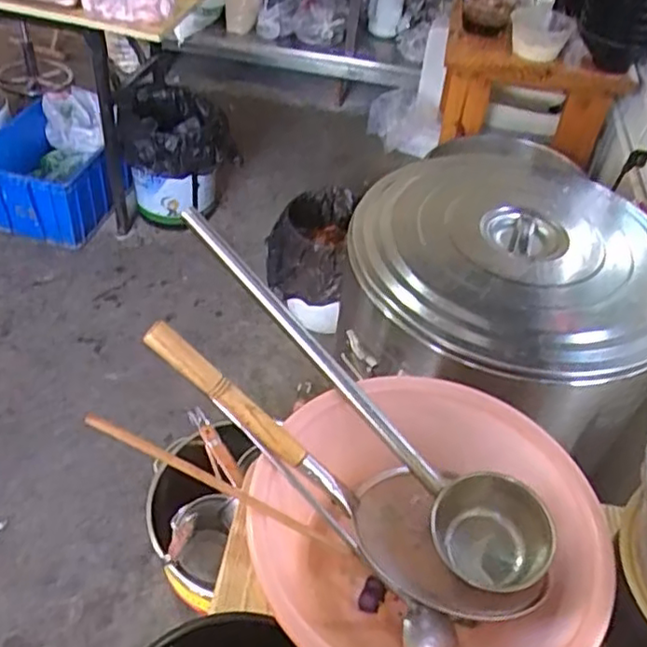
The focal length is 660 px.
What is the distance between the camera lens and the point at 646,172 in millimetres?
1623

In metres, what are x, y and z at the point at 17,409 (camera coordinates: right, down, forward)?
(-0.829, 0.233, 1.799)

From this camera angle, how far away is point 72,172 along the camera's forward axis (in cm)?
244.8

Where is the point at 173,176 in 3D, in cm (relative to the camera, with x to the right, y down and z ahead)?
(-50.0, -49.1, 222.3)

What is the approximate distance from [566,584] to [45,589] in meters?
1.205

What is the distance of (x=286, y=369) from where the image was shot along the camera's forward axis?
197.8cm

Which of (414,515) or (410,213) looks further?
(410,213)

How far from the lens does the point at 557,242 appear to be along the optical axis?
1.049 m

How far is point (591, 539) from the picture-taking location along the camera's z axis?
669mm

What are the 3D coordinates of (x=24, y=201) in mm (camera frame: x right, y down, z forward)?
(-974, -397, 2168)

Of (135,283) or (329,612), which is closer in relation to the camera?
(329,612)

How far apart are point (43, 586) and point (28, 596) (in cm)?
3.4

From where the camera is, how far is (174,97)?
8.374 feet

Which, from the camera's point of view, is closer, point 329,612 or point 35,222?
point 329,612

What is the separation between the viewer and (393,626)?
69.4cm

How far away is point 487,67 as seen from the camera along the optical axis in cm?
191.8

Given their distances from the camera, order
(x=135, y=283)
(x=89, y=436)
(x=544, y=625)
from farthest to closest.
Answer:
(x=135, y=283) > (x=89, y=436) > (x=544, y=625)

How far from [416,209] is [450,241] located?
0.088 meters

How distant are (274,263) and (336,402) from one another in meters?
1.505

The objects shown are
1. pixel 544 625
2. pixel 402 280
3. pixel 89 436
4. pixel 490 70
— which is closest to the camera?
pixel 544 625

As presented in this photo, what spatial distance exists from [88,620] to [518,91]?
190.9 cm

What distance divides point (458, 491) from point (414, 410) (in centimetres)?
10.8

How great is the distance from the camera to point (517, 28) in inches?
71.12
